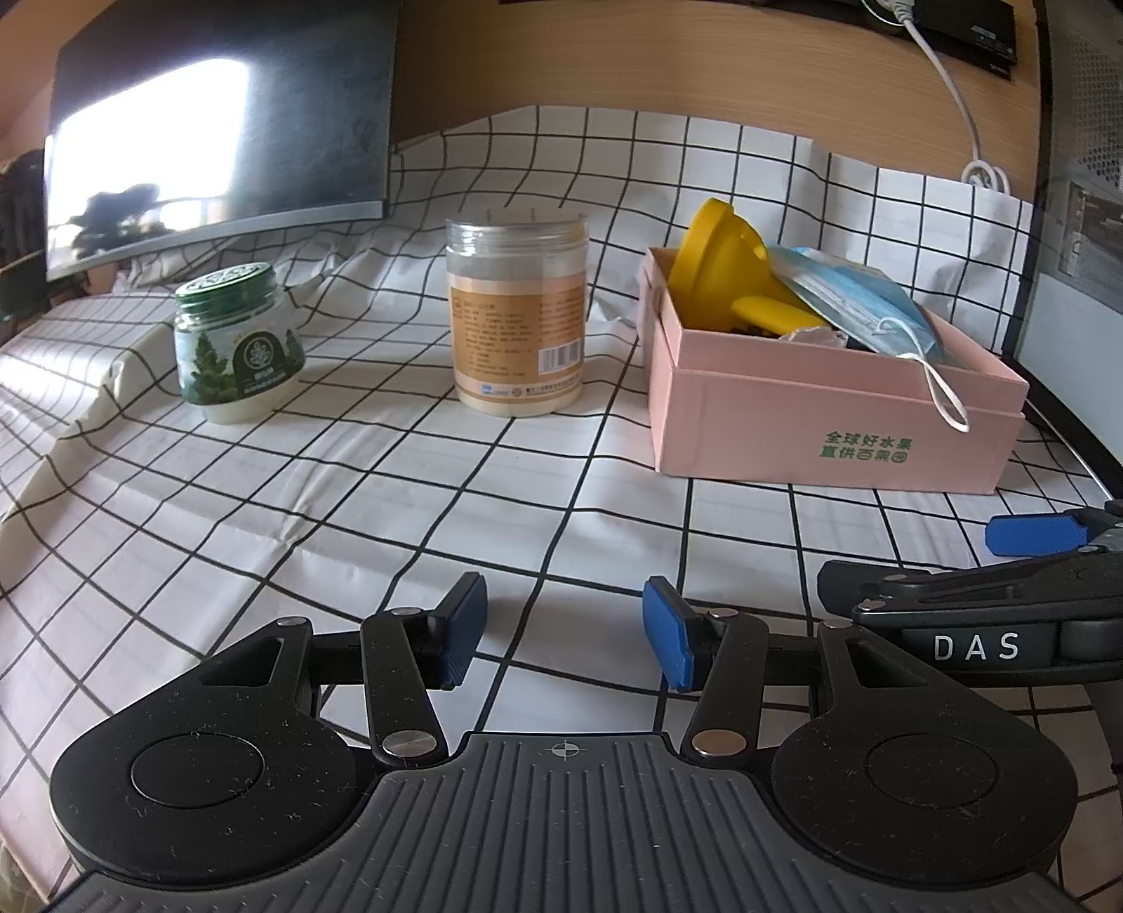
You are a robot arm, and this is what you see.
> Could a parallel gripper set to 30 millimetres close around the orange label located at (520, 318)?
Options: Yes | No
No
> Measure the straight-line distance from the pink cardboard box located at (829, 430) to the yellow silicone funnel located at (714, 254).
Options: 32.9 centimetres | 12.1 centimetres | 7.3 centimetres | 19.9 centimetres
12.1 centimetres
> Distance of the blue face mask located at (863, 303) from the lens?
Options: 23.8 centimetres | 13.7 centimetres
23.8 centimetres
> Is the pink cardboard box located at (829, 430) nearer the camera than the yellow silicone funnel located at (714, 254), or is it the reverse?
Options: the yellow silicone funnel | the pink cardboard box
the pink cardboard box
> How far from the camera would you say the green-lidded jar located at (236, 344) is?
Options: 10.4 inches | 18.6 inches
10.4 inches
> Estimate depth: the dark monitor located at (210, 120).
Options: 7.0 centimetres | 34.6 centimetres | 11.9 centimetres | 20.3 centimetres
34.6 centimetres
